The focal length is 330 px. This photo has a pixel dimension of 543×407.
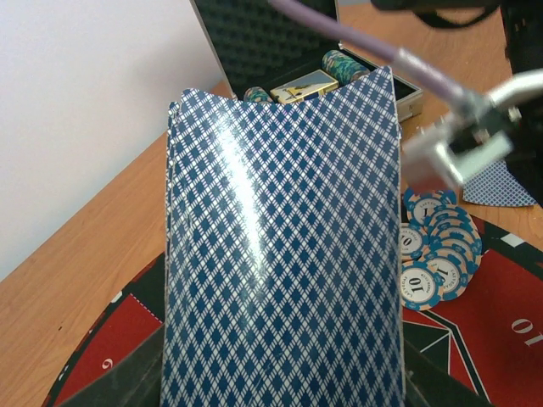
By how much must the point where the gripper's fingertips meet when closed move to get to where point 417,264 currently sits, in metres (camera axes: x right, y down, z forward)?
(0.122, 0.015, 0.181)

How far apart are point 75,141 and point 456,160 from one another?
0.544m

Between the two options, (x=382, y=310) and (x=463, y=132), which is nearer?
(x=382, y=310)

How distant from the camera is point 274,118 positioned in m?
0.083

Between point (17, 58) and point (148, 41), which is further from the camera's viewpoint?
point (148, 41)

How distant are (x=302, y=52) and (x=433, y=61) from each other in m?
0.203

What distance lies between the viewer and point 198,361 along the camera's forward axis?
0.066 metres

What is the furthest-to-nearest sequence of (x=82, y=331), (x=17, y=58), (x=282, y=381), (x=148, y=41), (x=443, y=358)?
1. (x=148, y=41)
2. (x=17, y=58)
3. (x=82, y=331)
4. (x=443, y=358)
5. (x=282, y=381)

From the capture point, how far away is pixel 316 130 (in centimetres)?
8.2

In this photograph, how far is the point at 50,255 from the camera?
476 mm

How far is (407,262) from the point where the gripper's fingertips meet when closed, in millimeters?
220

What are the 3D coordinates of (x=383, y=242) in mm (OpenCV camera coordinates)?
(24, 8, 70)

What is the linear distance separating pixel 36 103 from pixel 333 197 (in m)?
0.540

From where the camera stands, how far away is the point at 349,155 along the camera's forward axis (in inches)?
3.07

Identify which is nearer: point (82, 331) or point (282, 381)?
point (282, 381)

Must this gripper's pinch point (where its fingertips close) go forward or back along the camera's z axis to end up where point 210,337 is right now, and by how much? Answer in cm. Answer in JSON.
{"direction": "back", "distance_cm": 2.8}

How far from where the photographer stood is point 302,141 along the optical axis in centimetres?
8.1

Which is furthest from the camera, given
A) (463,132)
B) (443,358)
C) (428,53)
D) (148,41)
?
(148,41)

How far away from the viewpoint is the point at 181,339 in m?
0.066

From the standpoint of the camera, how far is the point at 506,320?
24.0 cm

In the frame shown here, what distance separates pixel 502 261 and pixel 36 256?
0.579 m

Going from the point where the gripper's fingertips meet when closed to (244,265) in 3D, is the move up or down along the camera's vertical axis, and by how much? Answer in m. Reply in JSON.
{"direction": "up", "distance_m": 0.022}

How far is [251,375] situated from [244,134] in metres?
0.053

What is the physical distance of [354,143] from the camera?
79 millimetres

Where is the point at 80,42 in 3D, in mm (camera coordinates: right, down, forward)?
(-282, -242, 491)

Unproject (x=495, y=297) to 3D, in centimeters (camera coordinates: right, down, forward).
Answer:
(17.4, 7.1, 25.2)

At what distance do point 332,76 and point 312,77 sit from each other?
0.101ft
